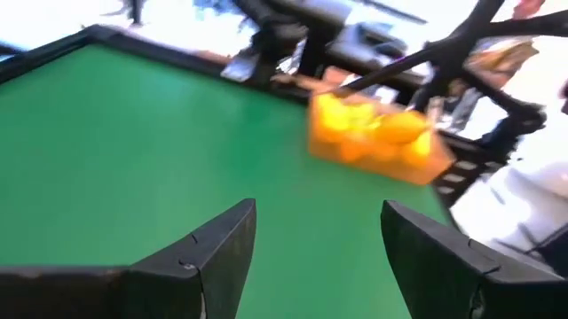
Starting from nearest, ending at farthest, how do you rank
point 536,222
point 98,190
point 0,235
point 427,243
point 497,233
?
point 427,243 < point 0,235 < point 98,190 < point 497,233 < point 536,222

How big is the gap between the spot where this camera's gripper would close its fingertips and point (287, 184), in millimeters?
309

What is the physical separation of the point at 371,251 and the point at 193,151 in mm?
278

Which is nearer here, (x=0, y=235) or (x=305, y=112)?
(x=0, y=235)

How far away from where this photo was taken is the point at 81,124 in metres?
0.383

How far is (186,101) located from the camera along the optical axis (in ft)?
1.648

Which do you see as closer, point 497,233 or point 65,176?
point 65,176

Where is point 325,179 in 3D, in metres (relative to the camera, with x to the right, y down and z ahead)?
(0.061, 0.026, 0.454)

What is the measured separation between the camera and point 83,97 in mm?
426

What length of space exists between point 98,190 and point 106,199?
0.69 inches

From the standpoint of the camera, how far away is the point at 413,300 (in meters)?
0.078

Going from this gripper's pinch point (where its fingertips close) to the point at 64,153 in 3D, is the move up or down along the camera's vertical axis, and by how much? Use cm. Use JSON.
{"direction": "up", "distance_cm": 3.0}

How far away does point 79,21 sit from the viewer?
0.589 metres

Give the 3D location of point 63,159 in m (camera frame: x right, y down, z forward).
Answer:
(-0.260, -0.003, 0.332)

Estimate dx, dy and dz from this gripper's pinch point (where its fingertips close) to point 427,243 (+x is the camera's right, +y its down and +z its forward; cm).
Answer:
(2.6, 0.2, -3.6)

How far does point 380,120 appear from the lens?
1.568 ft

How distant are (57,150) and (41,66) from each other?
0.714 feet

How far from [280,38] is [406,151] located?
319 mm

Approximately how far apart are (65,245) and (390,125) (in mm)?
446

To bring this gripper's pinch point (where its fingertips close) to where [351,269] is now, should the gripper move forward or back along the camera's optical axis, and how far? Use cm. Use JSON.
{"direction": "forward", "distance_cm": 22.9}

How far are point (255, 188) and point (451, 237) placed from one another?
0.330m

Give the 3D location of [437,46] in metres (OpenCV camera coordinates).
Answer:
(0.299, -0.230, 0.563)

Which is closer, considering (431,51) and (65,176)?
(65,176)

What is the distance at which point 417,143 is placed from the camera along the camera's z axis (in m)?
0.482

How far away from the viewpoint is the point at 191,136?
436mm

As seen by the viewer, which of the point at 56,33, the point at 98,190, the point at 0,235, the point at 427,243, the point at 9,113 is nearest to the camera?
the point at 427,243

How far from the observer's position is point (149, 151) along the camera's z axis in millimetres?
383
